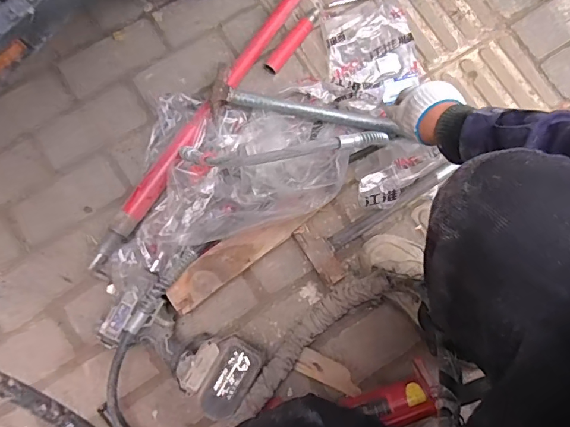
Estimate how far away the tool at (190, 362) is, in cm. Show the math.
Edges: (127, 328), (242, 399)
True span parallel to the image plane ≈ 22.0 cm
Apparent span = sqrt((242 - 127)^2 + (399 - 328)^2) = 135 px
Focal length ≈ 440 px
Depth = focal length * true span / apparent span = 440 * 22.0 / 135 = 71.7 cm
